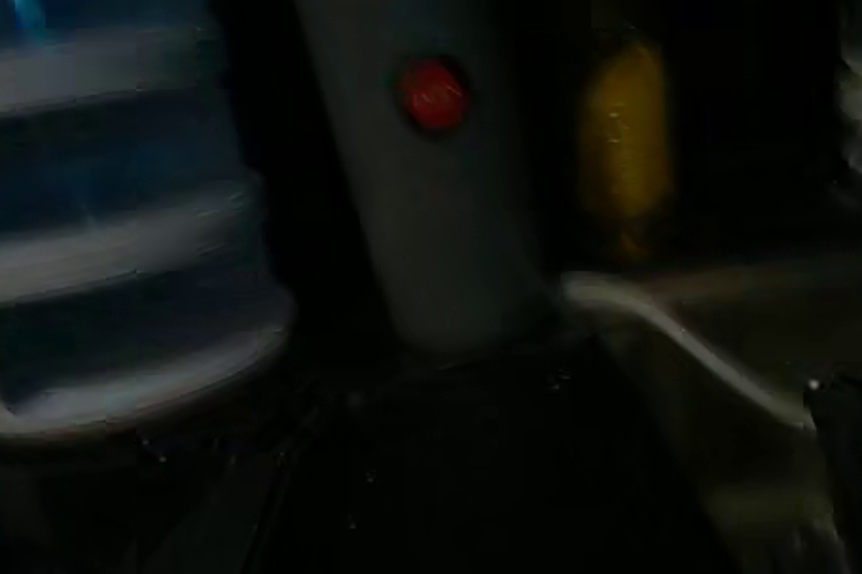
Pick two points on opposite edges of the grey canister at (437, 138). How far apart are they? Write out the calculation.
True size ≈ 10.9 cm
Opposite edges: (344, 166), (516, 116)
Size in pixels = √((516 - 344)² + (166 - 116)²) = 179 px
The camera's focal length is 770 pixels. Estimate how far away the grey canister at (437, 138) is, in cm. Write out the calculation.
Distance from the camera = focal length × true size / size in pixels = 770 × 10.9 / 179 = 46.9 cm
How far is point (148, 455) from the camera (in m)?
0.43
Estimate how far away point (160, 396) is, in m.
0.47
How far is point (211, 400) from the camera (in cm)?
48.4
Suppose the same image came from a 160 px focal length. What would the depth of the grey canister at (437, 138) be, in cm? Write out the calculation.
Distance from the camera = focal length × true size / size in pixels = 160 × 10.9 / 179 = 9.7 cm
